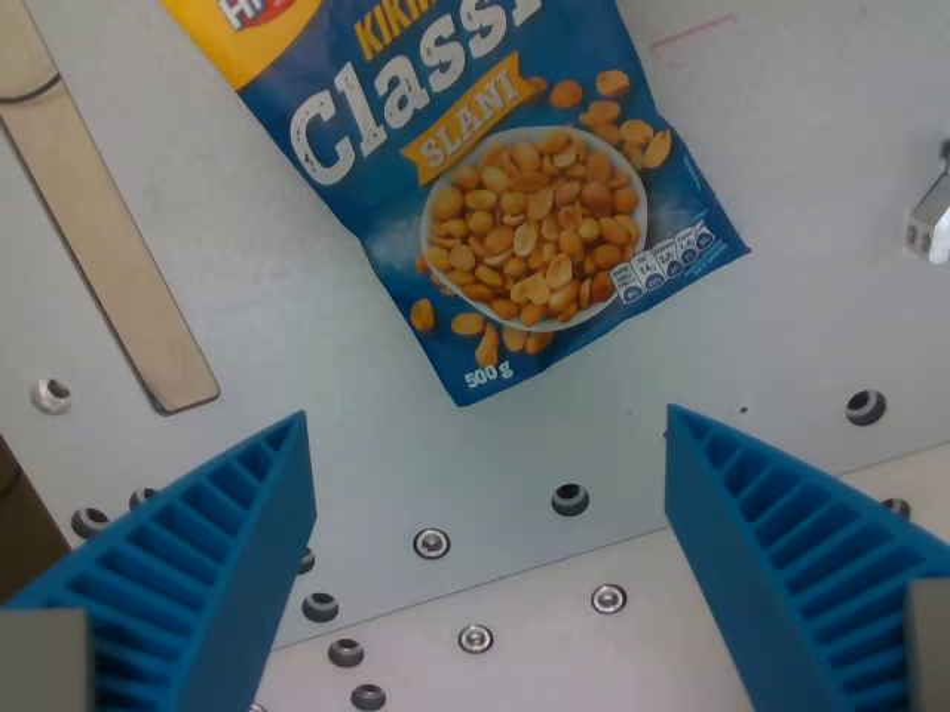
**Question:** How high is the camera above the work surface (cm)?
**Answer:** It's 38 cm up.

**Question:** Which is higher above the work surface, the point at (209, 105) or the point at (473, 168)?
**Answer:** The point at (473, 168) is higher.

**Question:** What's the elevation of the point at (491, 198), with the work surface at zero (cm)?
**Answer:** Its height is 3 cm.

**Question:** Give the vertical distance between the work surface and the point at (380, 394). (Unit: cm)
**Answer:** Its height is 0 cm.

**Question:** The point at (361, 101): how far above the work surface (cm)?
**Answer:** Its height is 3 cm.

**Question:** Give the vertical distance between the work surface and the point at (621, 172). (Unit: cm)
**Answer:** It's 3 cm up.

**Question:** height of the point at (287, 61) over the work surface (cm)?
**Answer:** It's 3 cm up.

